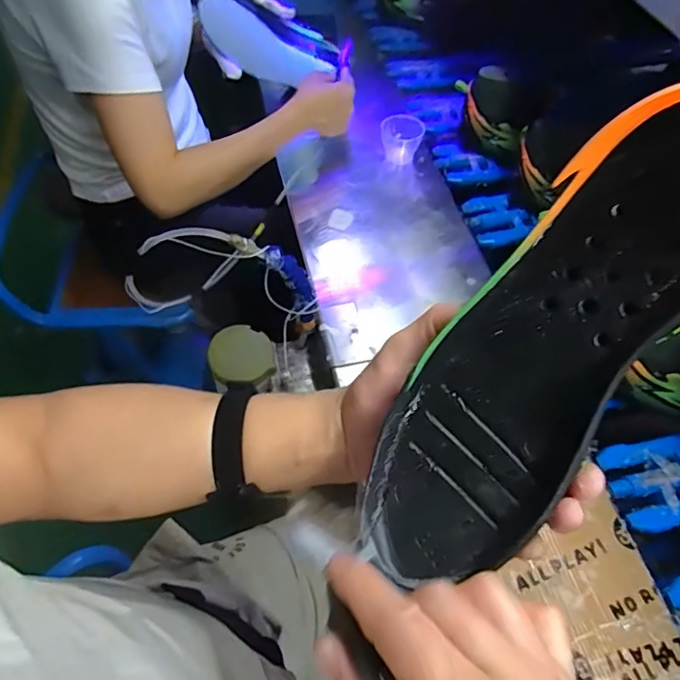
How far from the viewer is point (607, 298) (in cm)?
25.3

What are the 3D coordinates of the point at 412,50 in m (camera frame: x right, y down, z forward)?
(0.159, -0.638, 1.153)

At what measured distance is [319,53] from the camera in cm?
88.3

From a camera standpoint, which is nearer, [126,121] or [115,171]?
[126,121]

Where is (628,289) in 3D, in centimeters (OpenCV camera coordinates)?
(13.8, -2.4, 24.7)

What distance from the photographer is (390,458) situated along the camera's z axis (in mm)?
295

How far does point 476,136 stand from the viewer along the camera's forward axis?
2.889ft

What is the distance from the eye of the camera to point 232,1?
805 mm

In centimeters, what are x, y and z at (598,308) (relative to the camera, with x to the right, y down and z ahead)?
(12.7, -1.5, 25.4)

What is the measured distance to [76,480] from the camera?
13.27 inches

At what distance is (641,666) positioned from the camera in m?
0.437

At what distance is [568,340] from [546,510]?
3.29 inches

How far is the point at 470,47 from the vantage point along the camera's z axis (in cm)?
111.1

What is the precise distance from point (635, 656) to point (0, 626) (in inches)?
19.03

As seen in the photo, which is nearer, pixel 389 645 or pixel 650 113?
pixel 389 645

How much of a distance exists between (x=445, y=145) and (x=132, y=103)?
542mm

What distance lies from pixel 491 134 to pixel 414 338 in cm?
67.5

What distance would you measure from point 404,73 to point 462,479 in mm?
995

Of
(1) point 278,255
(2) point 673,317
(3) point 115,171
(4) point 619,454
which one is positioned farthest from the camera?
(3) point 115,171

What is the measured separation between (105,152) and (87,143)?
0.026 meters

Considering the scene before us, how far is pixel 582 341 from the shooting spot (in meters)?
0.255

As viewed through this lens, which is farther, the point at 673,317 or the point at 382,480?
the point at 382,480

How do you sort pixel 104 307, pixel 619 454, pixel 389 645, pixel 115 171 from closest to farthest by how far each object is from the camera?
pixel 389 645, pixel 619 454, pixel 115 171, pixel 104 307
